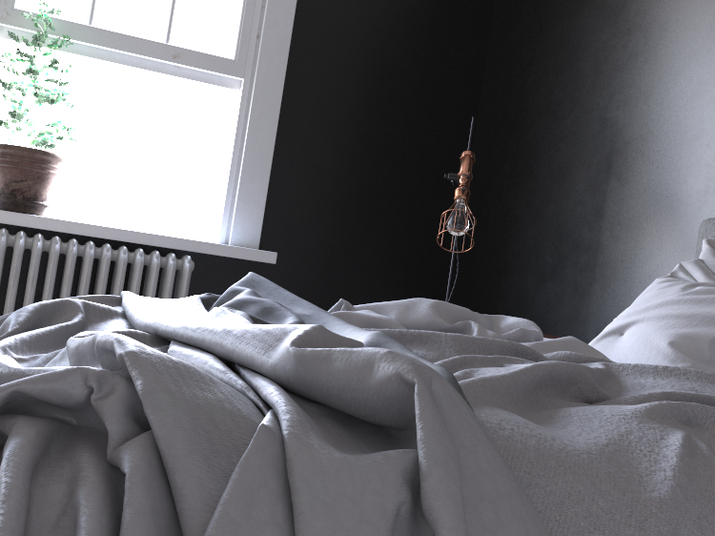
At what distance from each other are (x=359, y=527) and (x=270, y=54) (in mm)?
4426

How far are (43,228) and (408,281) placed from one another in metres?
2.29

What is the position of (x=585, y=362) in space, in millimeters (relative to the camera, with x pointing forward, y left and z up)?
(2193, -591, -245)

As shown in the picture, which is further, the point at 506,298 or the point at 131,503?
the point at 506,298

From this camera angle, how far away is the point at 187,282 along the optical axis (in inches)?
183

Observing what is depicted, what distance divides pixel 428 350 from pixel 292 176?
129 inches

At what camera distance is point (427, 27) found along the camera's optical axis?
18.1 ft

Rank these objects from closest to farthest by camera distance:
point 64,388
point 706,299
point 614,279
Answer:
1. point 64,388
2. point 706,299
3. point 614,279

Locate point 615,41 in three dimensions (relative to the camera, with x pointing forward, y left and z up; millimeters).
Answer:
(4375, -1345, 1181)

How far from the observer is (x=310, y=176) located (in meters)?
5.28

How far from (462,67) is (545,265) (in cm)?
166

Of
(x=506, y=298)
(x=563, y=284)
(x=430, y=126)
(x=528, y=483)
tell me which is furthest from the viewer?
(x=430, y=126)

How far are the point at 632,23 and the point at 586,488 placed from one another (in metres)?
3.61

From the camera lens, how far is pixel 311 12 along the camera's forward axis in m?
5.23

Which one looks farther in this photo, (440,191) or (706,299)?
(440,191)

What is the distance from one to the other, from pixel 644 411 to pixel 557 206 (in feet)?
10.7

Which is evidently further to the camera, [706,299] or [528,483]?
[706,299]

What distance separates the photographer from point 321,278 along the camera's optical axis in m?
5.34

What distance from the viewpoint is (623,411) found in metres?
1.51

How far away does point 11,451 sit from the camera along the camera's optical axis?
94 centimetres

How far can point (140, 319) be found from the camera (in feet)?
5.71

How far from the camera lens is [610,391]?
199cm

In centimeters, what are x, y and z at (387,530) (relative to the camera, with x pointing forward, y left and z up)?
(91, -3, -28)
